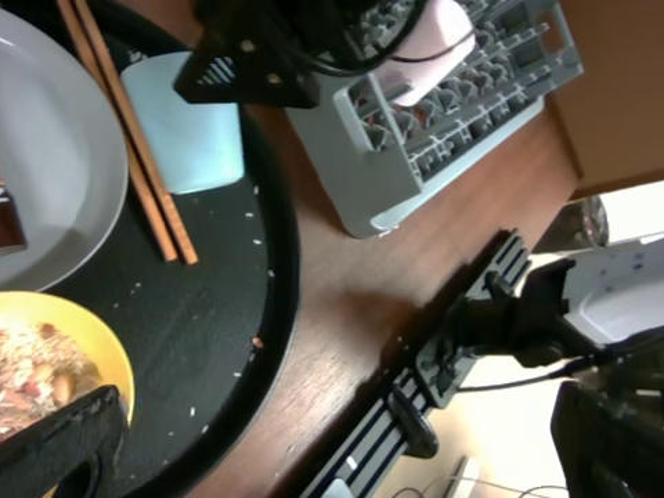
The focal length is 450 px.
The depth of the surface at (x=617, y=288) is 34.8 cm.
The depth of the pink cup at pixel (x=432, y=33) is 39.8 cm.
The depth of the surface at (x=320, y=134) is 42.2 cm.
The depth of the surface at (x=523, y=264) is 63.0 cm.
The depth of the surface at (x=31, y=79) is 29.5 cm.
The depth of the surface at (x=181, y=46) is 35.6 cm.
